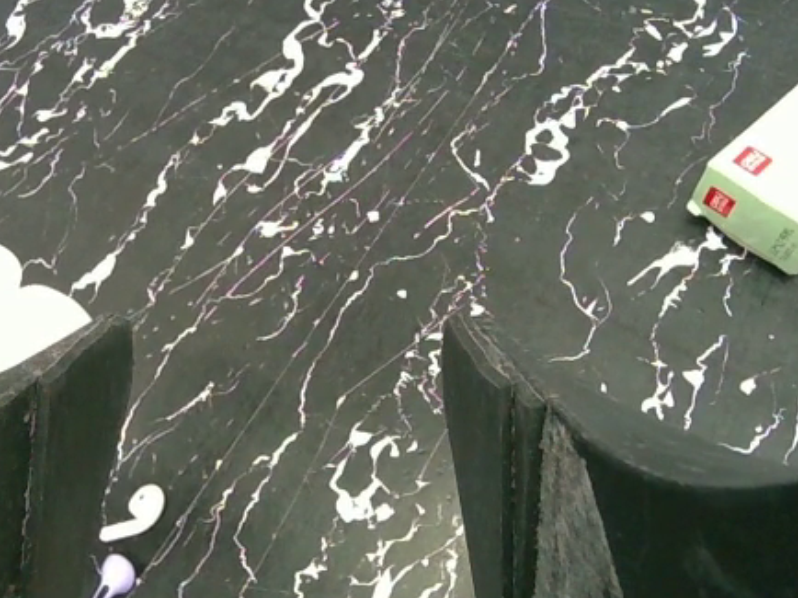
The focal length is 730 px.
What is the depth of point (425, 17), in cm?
45.2
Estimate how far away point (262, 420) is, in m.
0.340
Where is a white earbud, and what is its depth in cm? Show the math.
Pixel: (146, 505)
Edge pixels: (116, 540), (161, 489)
Span in the image = sqrt((161 - 116)^2 + (540 - 489)^2) = 68 px
True span ≈ 2.9 cm
Depth = focal length * true span / span in the image = 730 * 2.9 / 68 = 31.1 cm
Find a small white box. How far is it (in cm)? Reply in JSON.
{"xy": [795, 175], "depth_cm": 30.7}
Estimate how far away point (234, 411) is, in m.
0.345
